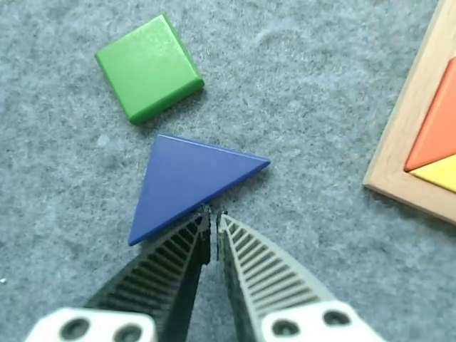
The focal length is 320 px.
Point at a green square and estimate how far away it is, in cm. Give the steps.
Location: (149, 68)
Edge pixels: (127, 33), (169, 106)
Apparent size = √((169 − 127)² + (106 − 33)²) = 84 px
Physical size ≈ 3.6 cm
Depth = focal length × physical size ÷ apparent size = 320 × 3.6 ÷ 84 = 13.7 cm
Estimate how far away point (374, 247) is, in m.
0.127
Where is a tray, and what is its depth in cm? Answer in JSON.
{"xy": [410, 145], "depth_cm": 12.2}
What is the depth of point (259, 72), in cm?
13.9
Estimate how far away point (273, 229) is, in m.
0.131
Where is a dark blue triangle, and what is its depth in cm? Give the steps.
Location: (187, 183)
Edge pixels: (158, 134), (200, 204)
Apparent size = √((200 − 158)² + (204 − 134)²) = 82 px
Physical size ≈ 3.3 cm
Depth = focal length × physical size ÷ apparent size = 320 × 3.3 ÷ 82 = 12.9 cm
